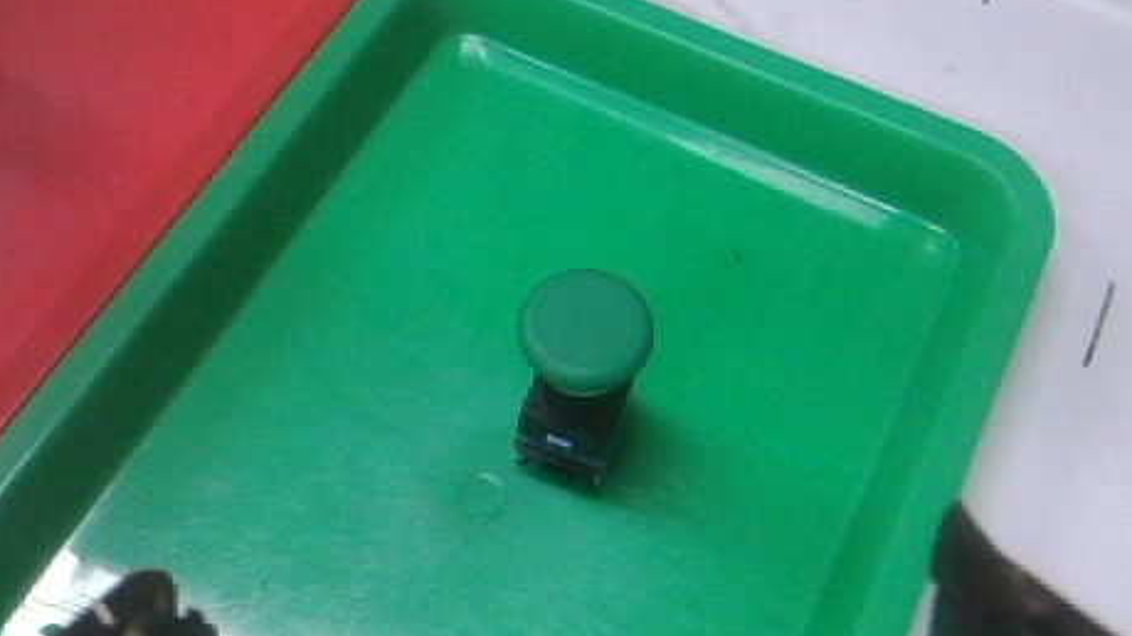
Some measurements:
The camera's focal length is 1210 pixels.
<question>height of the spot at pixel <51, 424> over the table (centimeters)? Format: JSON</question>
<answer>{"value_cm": 3.0}</answer>
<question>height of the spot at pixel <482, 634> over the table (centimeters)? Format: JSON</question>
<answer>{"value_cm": 0.0}</answer>
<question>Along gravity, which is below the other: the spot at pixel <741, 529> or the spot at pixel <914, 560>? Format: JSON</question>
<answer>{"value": "spot at pixel <741, 529>"}</answer>
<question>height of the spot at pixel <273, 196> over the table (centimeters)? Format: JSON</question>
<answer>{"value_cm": 1.9}</answer>
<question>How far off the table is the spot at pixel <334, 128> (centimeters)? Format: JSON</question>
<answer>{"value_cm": 1.6}</answer>
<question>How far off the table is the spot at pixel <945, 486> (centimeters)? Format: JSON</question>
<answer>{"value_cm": 2.7}</answer>
